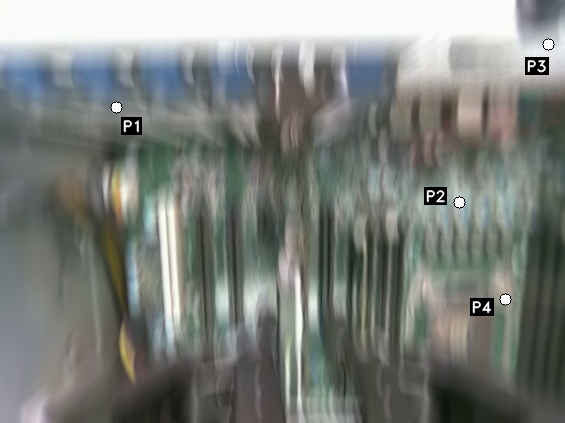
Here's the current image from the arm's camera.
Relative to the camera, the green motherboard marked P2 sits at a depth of twenty-three centimetres.
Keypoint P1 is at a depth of twelve centimetres.
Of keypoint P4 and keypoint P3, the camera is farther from keypoint P4.
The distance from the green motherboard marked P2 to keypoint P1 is twenty-one centimetres.
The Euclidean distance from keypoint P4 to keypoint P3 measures twenty-one centimetres.
